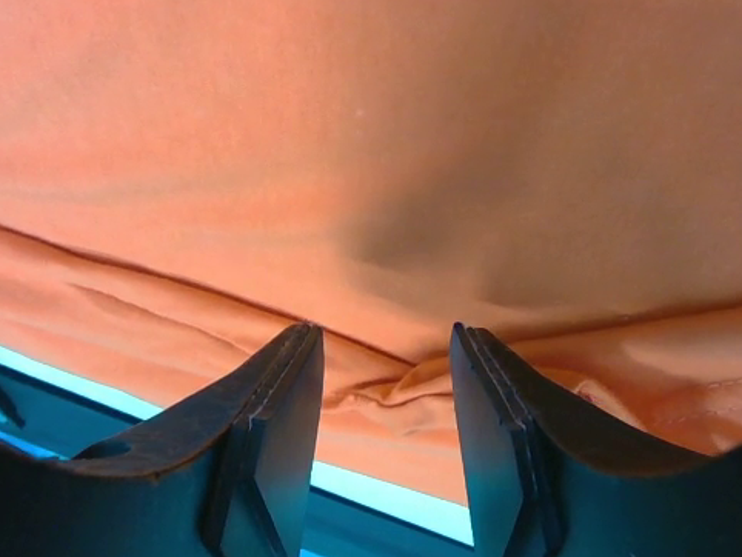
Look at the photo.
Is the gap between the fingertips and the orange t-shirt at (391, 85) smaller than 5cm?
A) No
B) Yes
A) No
